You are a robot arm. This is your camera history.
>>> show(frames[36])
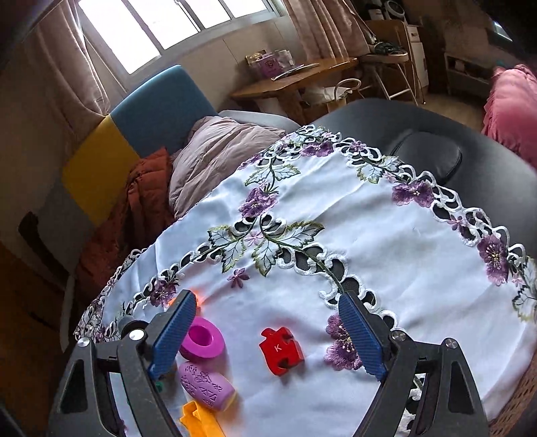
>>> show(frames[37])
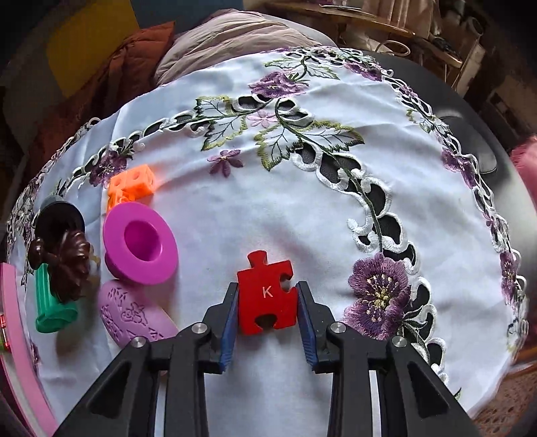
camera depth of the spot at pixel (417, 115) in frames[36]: 28.0 centimetres
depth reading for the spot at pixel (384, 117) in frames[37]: 15.9 centimetres
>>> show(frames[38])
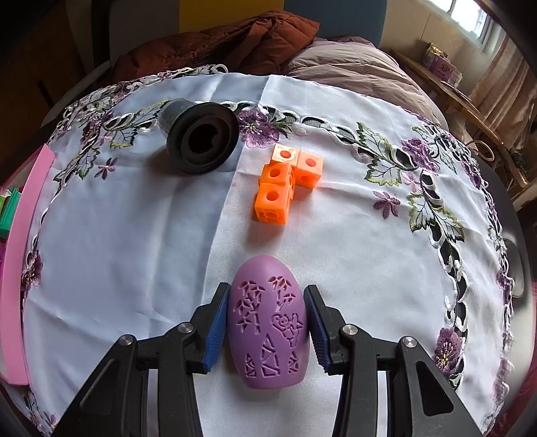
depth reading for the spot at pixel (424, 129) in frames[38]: 21.6 centimetres
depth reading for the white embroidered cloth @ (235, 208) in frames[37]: 13.7 centimetres
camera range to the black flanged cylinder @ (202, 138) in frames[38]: 12.7 centimetres
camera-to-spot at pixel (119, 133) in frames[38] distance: 16.5 centimetres
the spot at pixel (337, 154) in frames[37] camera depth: 14.6 centimetres
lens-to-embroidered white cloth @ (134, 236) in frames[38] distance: 12.4 centimetres
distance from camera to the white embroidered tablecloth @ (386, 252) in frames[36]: 18.1 centimetres
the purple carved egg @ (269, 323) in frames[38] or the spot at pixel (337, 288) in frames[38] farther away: The spot at pixel (337, 288) in frames[38]
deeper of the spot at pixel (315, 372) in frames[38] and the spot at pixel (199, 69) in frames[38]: The spot at pixel (199, 69) in frames[38]
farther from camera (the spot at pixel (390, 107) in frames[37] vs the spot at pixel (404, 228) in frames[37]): The spot at pixel (390, 107) in frames[37]
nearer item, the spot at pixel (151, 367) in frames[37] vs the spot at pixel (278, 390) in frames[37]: The spot at pixel (151, 367) in frames[37]
